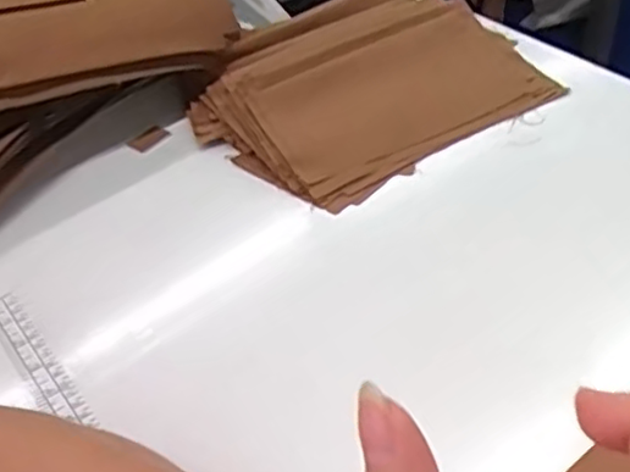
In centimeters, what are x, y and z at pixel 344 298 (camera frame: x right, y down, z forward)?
(2.4, 5.0, 57.0)

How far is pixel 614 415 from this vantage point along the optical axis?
0.177 m

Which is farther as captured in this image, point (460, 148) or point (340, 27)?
point (340, 27)

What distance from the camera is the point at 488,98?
0.574 m

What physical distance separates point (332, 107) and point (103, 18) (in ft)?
0.650

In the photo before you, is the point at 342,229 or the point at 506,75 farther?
the point at 506,75

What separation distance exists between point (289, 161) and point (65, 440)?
0.902 ft

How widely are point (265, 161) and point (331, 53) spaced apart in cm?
11.4

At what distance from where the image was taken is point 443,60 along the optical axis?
0.591 metres

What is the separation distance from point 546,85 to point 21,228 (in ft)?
1.387

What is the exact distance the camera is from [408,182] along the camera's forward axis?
0.536 metres

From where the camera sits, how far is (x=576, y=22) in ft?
4.192

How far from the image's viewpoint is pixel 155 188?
0.564 m

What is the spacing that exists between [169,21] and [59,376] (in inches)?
12.66

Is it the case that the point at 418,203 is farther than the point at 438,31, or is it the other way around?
the point at 438,31

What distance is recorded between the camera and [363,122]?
1.821ft

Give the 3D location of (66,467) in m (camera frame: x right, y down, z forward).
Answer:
(-0.108, 0.101, 0.307)

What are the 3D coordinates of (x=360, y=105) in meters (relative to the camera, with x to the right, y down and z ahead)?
(0.036, -0.100, 0.568)

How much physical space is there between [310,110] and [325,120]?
0.054 feet

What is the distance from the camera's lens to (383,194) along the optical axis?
0.529 m

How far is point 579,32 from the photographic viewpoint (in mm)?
1285
